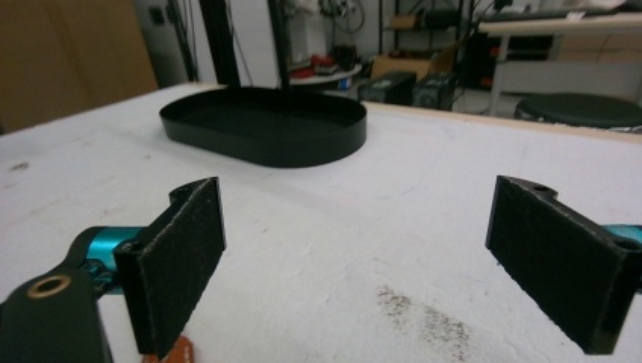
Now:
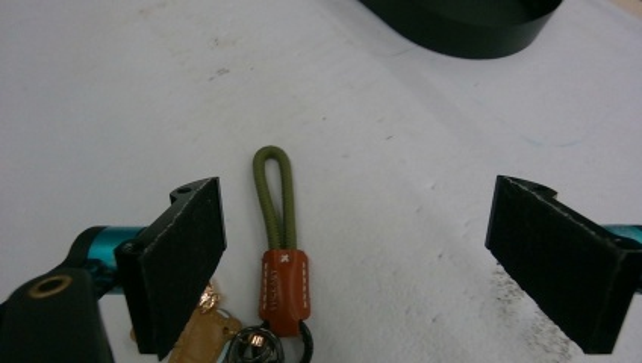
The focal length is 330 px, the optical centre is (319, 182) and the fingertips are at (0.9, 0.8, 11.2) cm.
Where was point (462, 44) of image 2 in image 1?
[309, 155]
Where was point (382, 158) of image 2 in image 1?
[261, 246]
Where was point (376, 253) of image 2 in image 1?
[266, 318]
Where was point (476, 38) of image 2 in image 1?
[317, 148]
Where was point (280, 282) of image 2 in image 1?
out of view
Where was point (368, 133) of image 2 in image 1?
[247, 233]
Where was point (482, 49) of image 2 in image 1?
[326, 155]
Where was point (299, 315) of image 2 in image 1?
out of view
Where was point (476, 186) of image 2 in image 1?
[346, 239]
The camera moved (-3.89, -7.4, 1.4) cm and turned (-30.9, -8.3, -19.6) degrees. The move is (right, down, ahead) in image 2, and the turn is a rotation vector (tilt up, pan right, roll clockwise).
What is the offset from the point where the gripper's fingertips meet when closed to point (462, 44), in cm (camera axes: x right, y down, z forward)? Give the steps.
Match in image 1: (309, 155)
Lens distortion: small
Without the rotation = (309, 155) rotated by (30.9, 8.3, 19.6) degrees = (408, -44)
Shift in y = -44 - 44 = -88 px
Pixels from centre = -44 - 182 = -226 px
Depth = (focal length * move down - pixels from centre * move ahead) / shift = (330 * (-7.4) - (-226) * 1.4) / (-88) = (-2442 - (-316.4)) / (-88) = -2125.6 / (-88) = 24.2 cm
Right of the camera = (x - centre x) * depth / focal length = (462 - 319) * 24.2 / 330 = 10.5 cm
Down from the camera = (y - centre y) * depth / focal length = (44 - 182) * 24.2 / 330 = -10.1 cm
Offset = (right, down, depth) - fingertips = (10.5, -10.1, 24.2) - (0.9, 0.8, 11.2) = (9.6, -10.9, 13.0) cm
Would closing now pinch that exact spot? no
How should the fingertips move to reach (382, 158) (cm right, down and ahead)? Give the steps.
Match in image 1: (261, 246)
Lens distortion: small
Without the rotation = (261, 246) rotated by (30.9, 8.3, 19.6) degrees = (321, 50)
Shift in y = 50 - 158 = -108 px
Pixels from centre = 50 - 182 = -132 px
Depth = (focal length * move down - pixels from centre * move ahead) / shift = (330 * (-7.4) - (-132) * 1.4) / (-108) = (-2442 - (-184.8)) / (-108) = -2257.2 / (-108) = 20.9 cm
Right of the camera = (x - centre x) * depth / focal length = (382 - 319) * 20.9 / 330 = 4.0 cm
Down from the camera = (y - centre y) * depth / focal length = (158 - 182) * 20.9 / 330 = -1.5 cm
Offset = (right, down, depth) - fingertips = (4.0, -1.5, 20.9) - (0.9, 0.8, 11.2) = (3.1, -2.3, 9.7) cm
Would closing now pinch that exact spot? no
